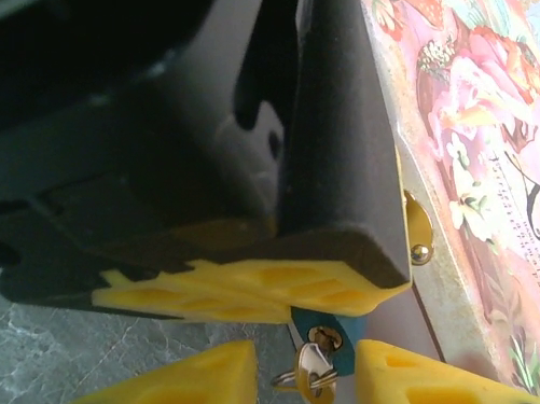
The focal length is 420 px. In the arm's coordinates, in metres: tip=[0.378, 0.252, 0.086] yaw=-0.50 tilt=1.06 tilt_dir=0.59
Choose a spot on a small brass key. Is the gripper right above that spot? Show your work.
Small brass key: pixel (313, 377)
Going straight down, the gripper lands at: (307, 360)
Offset right in the picture ≈ 0.001 m
Offset up in the picture ≈ -0.003 m
Picture right, in the arm's axes = (cos(yaw), sin(yaw)) = (cos(-0.50), sin(-0.50)) = (0.878, -0.479)
Picture up, in the arm's axes = (-sin(yaw), cos(yaw)) = (0.479, 0.878)
Move = offset right * picture right + offset up * picture up = 0.001 * (0.878, -0.479) + (-0.003) * (0.479, 0.878) = (-0.001, -0.003) m
New position = tip + move = (0.378, 0.252) + (-0.001, -0.003) = (0.377, 0.249) m
Length of the move = sqrt((-0.001)^2 + (-0.003)^2) = 0.003 m
Lined up (within 0.02 m)? 0.003 < 0.02, so yes
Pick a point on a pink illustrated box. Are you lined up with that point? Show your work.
Pink illustrated box: pixel (496, 153)
Going straight down, the gripper lands at: (307, 360)
Offset right in the picture ≈ 0.076 m
Offset up in the picture ≈ 0.075 m
Picture right, in the arm's axes = (cos(yaw), sin(yaw)) = (cos(-0.50), sin(-0.50)) = (0.878, -0.479)
Picture up, in the arm's axes = (-sin(yaw), cos(yaw)) = (0.479, 0.878)
Move = offset right * picture right + offset up * picture up = 0.076 * (0.878, -0.479) + 0.075 * (0.479, 0.878) = (0.103, 0.029) m
New position = tip + move = (0.378, 0.252) + (0.103, 0.029) = (0.481, 0.281) m
Length of the move = sqrt(0.103^2 + 0.029^2) = 0.107 m
Lined up (within 0.02 m)? 0.107 >= 0.02, so no
